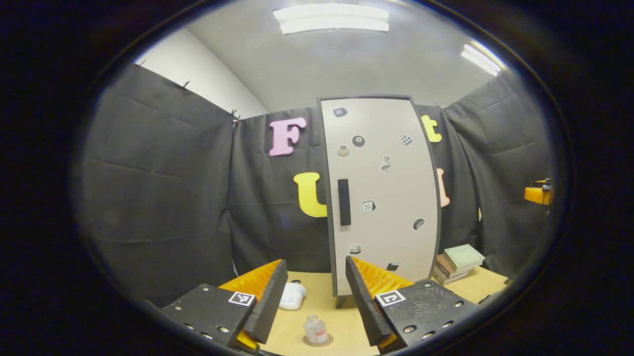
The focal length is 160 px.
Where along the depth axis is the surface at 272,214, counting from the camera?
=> Roughly 101.8 centimetres.
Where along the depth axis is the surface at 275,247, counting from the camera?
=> Roughly 97.9 centimetres.
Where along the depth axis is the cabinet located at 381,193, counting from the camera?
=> Roughly 47.1 centimetres.
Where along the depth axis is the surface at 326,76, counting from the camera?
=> Roughly 209.8 centimetres.
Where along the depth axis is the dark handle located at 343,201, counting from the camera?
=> Roughly 47.6 centimetres.
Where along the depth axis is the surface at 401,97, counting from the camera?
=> Roughly 51.6 centimetres.
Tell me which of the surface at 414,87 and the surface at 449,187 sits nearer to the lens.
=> It's the surface at 449,187.
